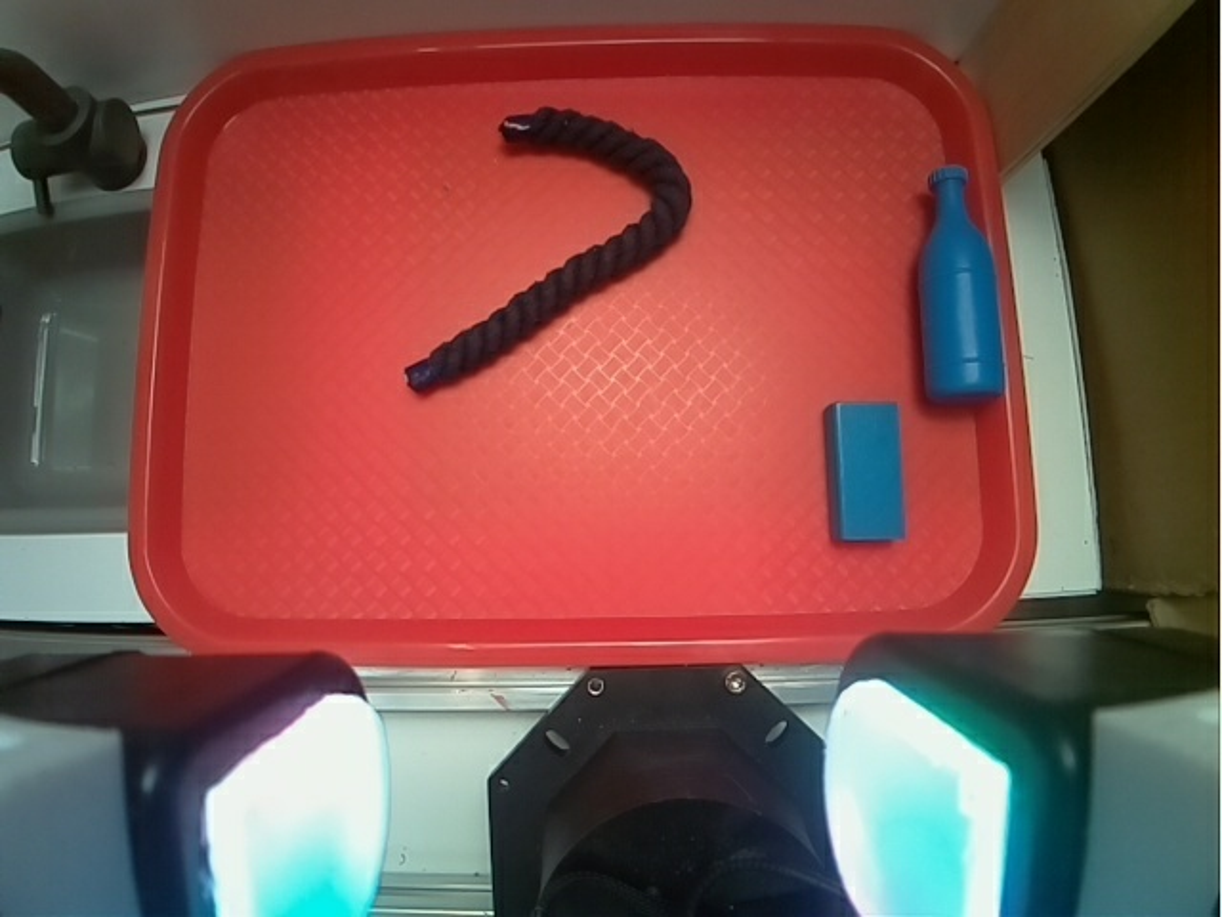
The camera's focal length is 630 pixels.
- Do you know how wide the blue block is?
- 3.5 centimetres
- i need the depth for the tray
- 28.5 centimetres
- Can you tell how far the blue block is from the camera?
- 28.7 centimetres
